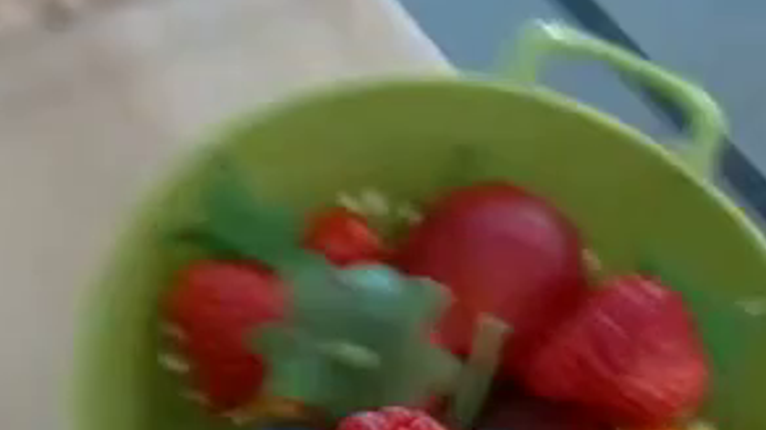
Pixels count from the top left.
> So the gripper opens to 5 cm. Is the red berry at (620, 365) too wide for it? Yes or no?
no
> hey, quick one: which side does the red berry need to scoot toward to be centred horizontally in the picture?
left
